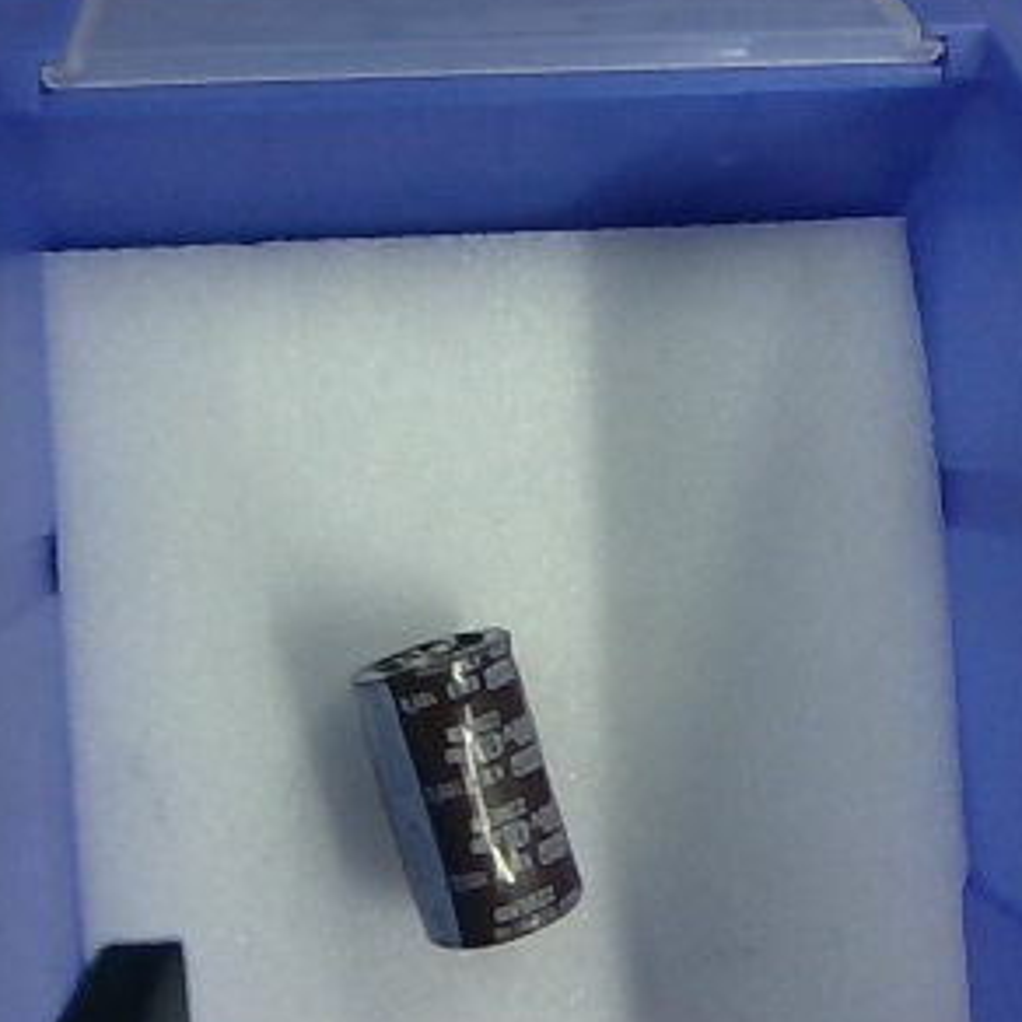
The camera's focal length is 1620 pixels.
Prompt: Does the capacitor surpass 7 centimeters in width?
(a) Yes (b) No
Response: b

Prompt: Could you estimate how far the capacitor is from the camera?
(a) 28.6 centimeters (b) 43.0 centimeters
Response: a

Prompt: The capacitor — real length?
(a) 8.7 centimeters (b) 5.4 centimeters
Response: b

